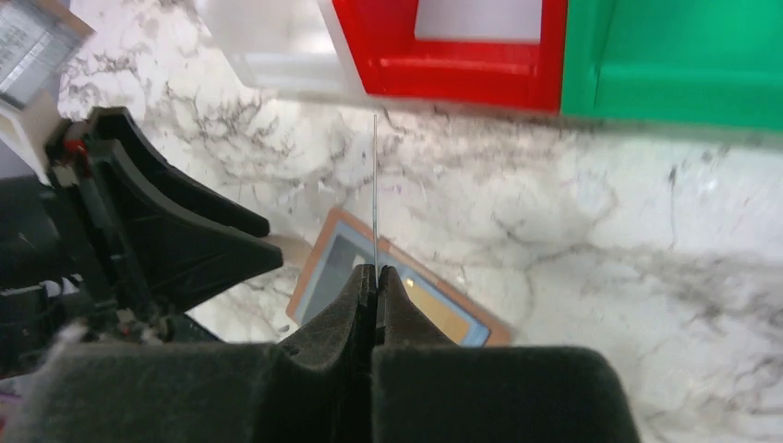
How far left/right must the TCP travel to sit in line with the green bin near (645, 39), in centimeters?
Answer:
Right by 13.6 cm
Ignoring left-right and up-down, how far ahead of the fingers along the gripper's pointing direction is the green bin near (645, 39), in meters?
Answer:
0.124 m
